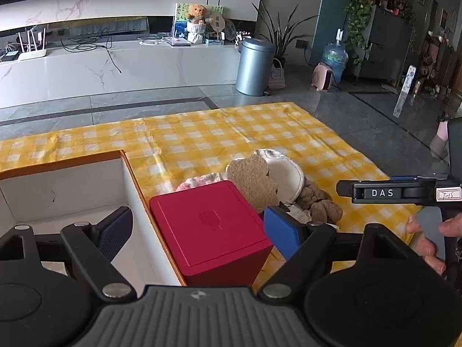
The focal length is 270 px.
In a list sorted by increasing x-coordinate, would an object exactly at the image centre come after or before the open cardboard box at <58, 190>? after
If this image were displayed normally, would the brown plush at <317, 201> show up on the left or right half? right
